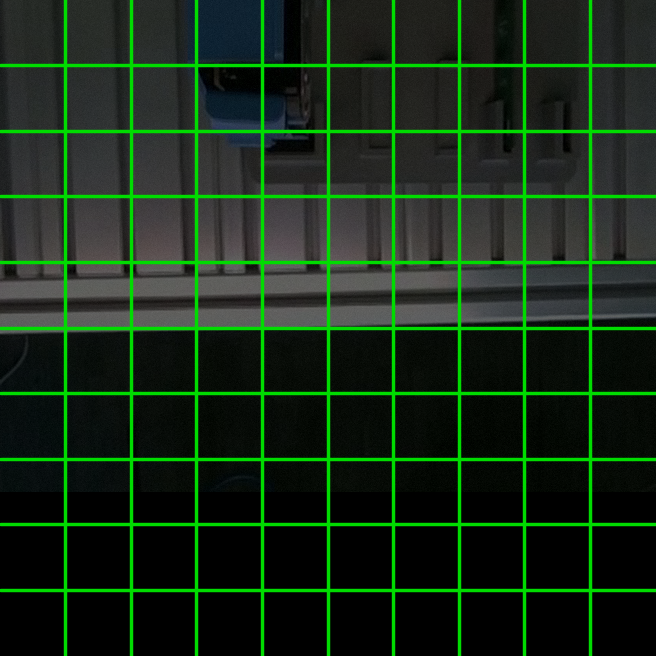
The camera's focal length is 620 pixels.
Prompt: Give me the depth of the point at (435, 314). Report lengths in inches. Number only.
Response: 15.8

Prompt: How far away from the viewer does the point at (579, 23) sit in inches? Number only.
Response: 14.8

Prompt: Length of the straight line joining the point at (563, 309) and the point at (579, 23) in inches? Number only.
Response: 7.1

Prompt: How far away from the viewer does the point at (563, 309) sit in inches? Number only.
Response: 15.9

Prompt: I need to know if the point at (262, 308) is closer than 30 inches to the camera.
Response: yes

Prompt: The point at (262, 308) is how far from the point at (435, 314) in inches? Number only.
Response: 4.3

